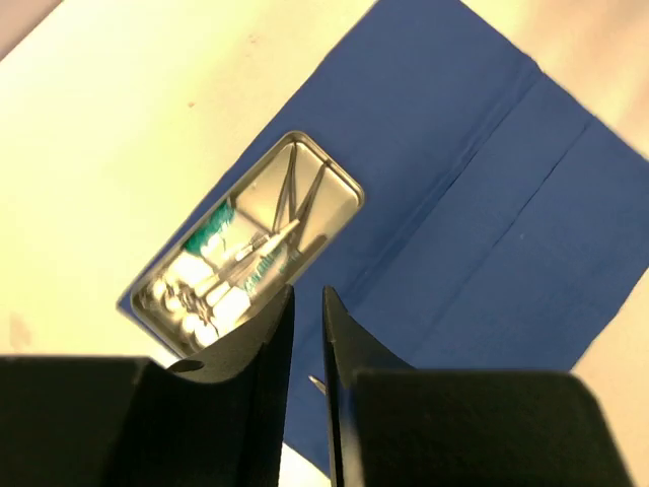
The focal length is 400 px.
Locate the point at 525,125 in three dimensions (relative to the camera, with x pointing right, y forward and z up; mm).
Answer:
(193, 374, 115)

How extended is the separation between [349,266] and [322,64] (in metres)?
0.187

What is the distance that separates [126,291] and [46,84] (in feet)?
0.642

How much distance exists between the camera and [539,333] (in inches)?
14.34

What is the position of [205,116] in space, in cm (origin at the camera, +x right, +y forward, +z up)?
(-10.5, 35.4, 11.6)

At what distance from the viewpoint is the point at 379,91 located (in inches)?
14.41

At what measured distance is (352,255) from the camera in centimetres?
35.7

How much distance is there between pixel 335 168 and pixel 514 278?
0.194m

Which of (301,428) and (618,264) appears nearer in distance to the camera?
(301,428)

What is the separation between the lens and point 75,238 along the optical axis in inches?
13.44

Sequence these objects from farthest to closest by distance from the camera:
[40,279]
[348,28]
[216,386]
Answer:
[348,28] → [40,279] → [216,386]

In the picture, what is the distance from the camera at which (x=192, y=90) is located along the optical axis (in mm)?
354

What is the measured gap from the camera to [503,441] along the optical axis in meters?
0.030

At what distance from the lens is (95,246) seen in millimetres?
342

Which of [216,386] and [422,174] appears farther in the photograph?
[422,174]

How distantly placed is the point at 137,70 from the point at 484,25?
32.6 cm

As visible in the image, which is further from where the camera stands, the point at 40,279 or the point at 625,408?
the point at 625,408

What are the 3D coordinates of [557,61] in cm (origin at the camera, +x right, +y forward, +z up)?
(22.7, 38.0, 17.9)

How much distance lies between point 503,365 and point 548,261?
0.106 m

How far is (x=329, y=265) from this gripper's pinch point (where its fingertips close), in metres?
0.206

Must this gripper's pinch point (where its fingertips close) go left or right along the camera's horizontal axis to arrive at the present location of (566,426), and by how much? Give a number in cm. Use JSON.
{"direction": "right", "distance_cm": 2.5}

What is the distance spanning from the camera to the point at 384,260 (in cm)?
35.8

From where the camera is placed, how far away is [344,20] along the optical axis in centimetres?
36.7

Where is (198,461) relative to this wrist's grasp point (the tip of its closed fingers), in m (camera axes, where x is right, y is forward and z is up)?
(-0.009, -0.101, -0.008)

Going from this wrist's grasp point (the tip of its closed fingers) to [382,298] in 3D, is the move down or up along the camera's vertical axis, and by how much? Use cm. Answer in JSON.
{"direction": "down", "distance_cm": 2.9}

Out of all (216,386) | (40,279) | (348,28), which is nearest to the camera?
(216,386)

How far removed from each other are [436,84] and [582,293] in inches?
9.42
